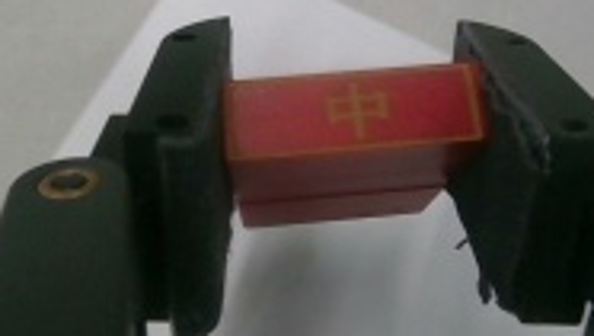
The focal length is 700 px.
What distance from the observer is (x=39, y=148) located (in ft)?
0.479

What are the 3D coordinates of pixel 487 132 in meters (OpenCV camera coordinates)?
(0.022, -0.004, 0.081)

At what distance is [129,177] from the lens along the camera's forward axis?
74mm

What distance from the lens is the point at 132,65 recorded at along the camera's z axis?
0.505 ft

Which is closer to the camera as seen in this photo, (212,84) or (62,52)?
(212,84)

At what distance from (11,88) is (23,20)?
0.055ft

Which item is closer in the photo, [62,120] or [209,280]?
[209,280]

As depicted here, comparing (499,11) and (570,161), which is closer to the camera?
(570,161)

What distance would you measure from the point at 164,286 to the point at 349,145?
25 mm

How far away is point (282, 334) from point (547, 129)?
83 mm

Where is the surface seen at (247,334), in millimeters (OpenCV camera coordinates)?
(-10, 33, 138)

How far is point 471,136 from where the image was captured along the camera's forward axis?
0.080 meters

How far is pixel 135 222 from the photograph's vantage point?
73 mm

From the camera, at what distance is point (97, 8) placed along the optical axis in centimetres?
15.8

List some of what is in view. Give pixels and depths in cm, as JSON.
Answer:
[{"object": "small red block", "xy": [352, 136], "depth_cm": 7.7}]

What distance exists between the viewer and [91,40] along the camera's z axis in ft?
0.510

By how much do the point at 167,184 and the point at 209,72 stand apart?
0.058 feet

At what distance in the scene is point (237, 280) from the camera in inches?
5.54
